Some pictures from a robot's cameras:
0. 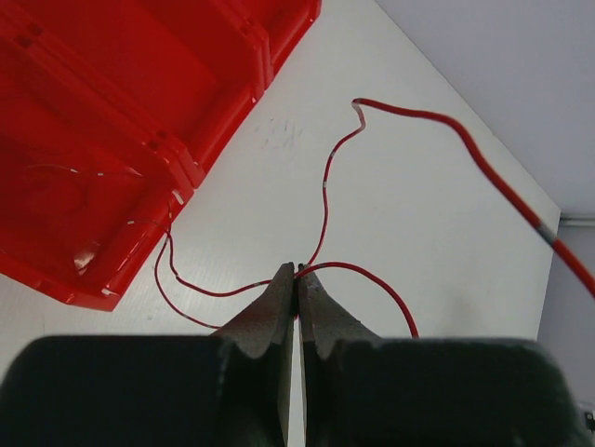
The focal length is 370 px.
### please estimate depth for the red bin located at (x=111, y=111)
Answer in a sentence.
The range from the camera to the red bin located at (x=111, y=111) is 9.3 inches.

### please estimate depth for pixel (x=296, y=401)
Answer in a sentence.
Pixel (x=296, y=401) appears at a camera distance of 3.9 inches.

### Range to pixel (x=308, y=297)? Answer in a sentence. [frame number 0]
The estimated depth of pixel (x=308, y=297) from the camera is 4.1 inches.

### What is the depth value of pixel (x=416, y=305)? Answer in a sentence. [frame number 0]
Along the camera's viewing axis, pixel (x=416, y=305) is 22.3 inches out.

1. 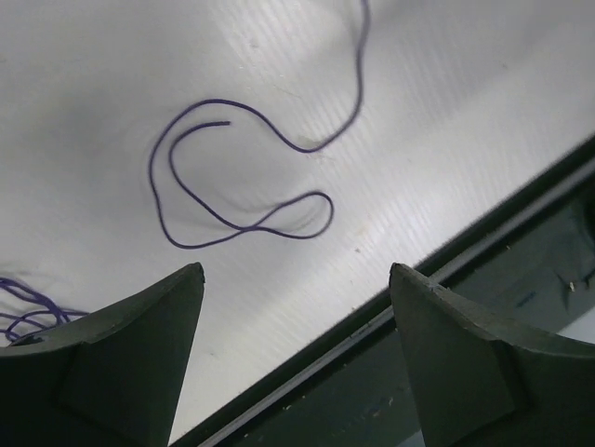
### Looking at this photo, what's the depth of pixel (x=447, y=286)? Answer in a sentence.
Seen from the camera, pixel (x=447, y=286) lies at a depth of 10.5 inches.

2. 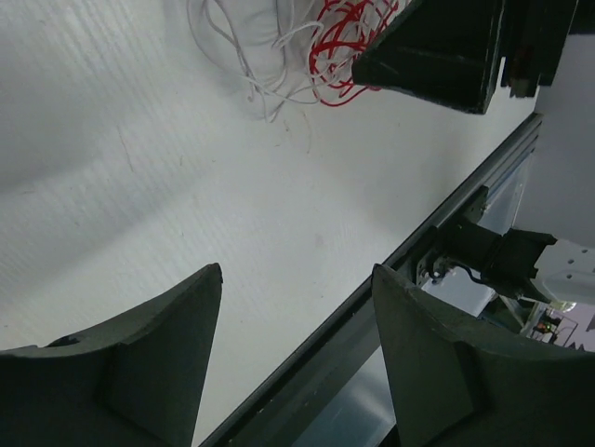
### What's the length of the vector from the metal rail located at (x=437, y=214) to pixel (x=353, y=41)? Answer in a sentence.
Going straight from the metal rail located at (x=437, y=214) to pixel (x=353, y=41) covers 12.1 inches.

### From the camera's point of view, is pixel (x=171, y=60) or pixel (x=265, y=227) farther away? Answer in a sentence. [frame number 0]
Of pixel (x=265, y=227) and pixel (x=171, y=60), the one sitting further away is pixel (x=265, y=227).

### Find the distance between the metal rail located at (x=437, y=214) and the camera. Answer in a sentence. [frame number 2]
In camera coordinates, the metal rail located at (x=437, y=214) has a depth of 19.5 inches.

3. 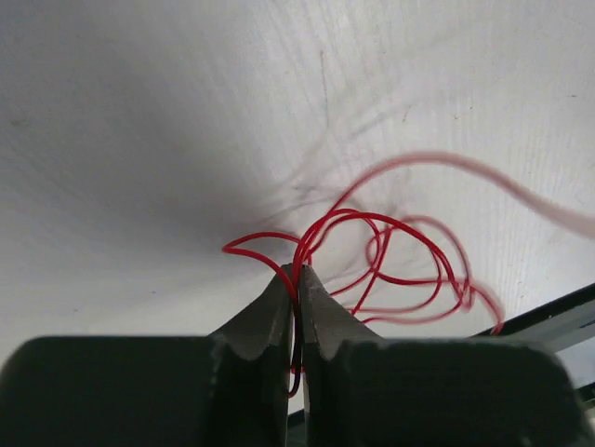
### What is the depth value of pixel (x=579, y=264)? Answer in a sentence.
In camera coordinates, pixel (x=579, y=264) has a depth of 9.5 inches.

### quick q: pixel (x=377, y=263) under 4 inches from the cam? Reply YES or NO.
NO

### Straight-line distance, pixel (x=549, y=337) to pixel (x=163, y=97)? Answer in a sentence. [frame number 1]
The 3D distance between pixel (x=549, y=337) and pixel (x=163, y=97) comes to 6.4 inches.

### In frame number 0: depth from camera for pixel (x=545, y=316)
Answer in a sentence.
The z-distance from the camera to pixel (x=545, y=316) is 35.8 inches.

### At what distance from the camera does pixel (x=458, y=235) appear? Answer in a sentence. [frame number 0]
In camera coordinates, pixel (x=458, y=235) has a depth of 24.8 inches.

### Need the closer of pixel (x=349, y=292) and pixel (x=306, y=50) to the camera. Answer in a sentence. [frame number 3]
Of pixel (x=349, y=292) and pixel (x=306, y=50), nearest the camera position is pixel (x=306, y=50).

